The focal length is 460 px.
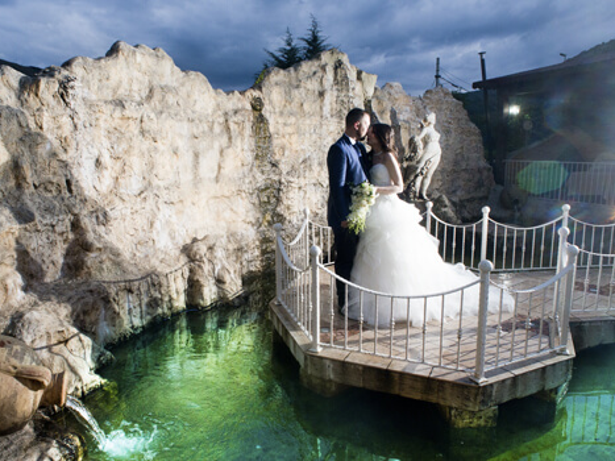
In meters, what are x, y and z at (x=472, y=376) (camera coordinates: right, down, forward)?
(1.56, 1.39, 4.51)

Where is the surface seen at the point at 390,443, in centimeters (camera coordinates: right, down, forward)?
(85, 220, 483)

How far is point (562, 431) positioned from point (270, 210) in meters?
8.31

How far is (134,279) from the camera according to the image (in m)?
7.49

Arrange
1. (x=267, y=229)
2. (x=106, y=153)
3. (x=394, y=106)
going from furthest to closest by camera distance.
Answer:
(x=394, y=106), (x=267, y=229), (x=106, y=153)

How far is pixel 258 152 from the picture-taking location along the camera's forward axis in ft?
39.0

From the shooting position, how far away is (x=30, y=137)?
661 cm

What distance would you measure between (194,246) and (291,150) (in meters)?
4.89

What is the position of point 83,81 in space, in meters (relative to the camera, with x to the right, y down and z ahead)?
(-3.93, -2.63, 7.80)

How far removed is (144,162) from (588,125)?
648 inches

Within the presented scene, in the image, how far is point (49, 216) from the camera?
6.63 metres

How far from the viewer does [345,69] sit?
13913 mm

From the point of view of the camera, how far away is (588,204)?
14018mm

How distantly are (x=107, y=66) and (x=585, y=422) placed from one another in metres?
9.00

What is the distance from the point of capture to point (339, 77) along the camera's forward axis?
13.8m

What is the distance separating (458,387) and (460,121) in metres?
15.2

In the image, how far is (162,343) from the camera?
7.30m

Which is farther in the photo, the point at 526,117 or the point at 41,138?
the point at 526,117

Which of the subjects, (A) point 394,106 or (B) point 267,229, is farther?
(A) point 394,106

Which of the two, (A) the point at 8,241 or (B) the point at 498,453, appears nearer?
(B) the point at 498,453

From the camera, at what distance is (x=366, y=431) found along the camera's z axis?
5.02 m

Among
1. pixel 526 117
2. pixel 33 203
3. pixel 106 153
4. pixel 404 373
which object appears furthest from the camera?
pixel 526 117

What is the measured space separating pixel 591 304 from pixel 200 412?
5520 mm
